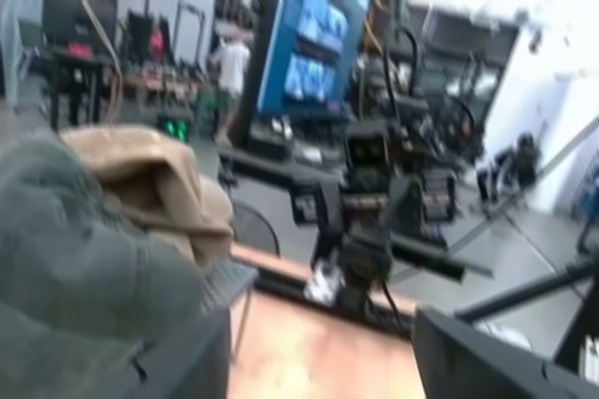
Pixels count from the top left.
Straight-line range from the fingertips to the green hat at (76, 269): 232 millimeters.
